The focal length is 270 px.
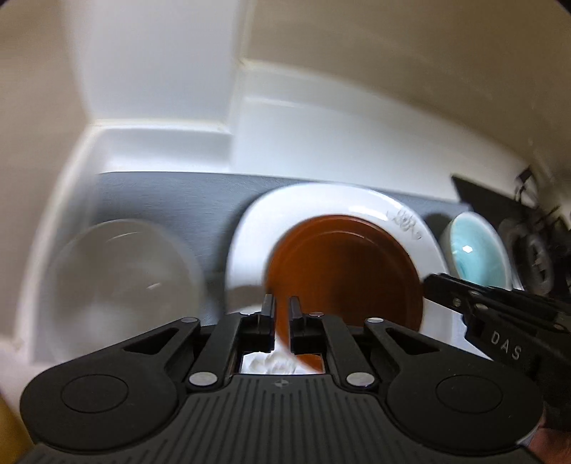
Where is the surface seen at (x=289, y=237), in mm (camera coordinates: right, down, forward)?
(6, -2, 234)

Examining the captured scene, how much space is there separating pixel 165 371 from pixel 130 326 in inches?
6.08

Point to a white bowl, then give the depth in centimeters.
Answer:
(121, 278), 18.0 centimeters

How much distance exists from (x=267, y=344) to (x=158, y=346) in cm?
4.2

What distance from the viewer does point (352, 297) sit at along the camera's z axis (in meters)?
0.23

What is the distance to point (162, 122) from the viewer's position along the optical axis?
0.745 ft

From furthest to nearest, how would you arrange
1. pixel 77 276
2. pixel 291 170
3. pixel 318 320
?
1. pixel 291 170
2. pixel 77 276
3. pixel 318 320

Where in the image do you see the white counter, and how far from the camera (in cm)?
[321,143], 33.5 cm

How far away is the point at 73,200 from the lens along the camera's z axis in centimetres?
17.6

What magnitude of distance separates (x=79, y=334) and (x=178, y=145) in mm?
201

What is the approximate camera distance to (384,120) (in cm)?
37.6

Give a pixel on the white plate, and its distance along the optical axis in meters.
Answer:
[249, 243], 0.217 meters

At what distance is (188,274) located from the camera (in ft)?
0.68

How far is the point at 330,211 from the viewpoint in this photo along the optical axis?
0.26m

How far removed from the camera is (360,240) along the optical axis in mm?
254

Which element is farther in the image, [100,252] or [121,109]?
[121,109]

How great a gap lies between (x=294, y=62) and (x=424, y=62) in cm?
19.3

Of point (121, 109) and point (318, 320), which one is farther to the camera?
point (121, 109)

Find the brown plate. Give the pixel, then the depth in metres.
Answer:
(343,271), 0.239 metres

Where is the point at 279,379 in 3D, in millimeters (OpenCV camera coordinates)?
(-1, 35, 61)

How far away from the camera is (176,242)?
220 millimetres

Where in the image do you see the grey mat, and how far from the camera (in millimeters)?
(168, 199), 239 millimeters
